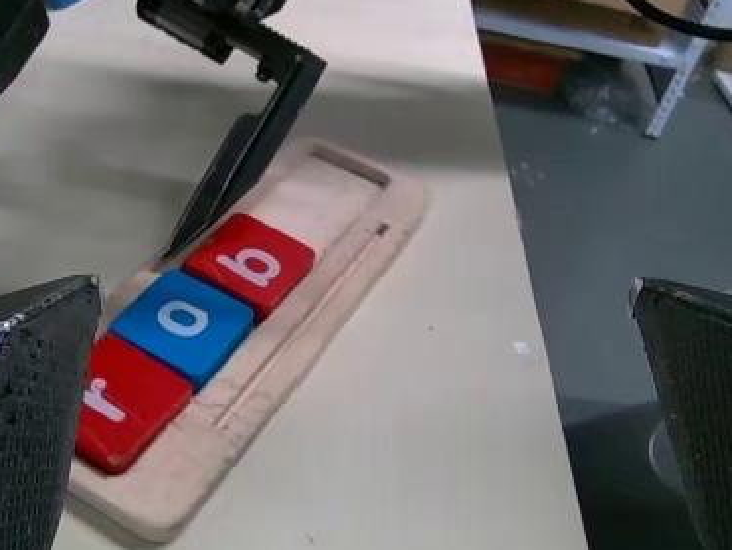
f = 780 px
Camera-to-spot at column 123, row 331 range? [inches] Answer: 8.9 in.
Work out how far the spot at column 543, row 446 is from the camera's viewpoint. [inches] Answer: 9.6 in.
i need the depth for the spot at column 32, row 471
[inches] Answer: 3.0 in.
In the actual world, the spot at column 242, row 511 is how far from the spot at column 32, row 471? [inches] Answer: 5.3 in.
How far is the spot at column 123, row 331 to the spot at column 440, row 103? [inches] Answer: 8.2 in.
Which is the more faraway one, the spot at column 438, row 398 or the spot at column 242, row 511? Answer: The spot at column 438, row 398.
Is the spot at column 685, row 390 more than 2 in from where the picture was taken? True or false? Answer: True.
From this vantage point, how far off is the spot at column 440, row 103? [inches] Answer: 14.8 in.
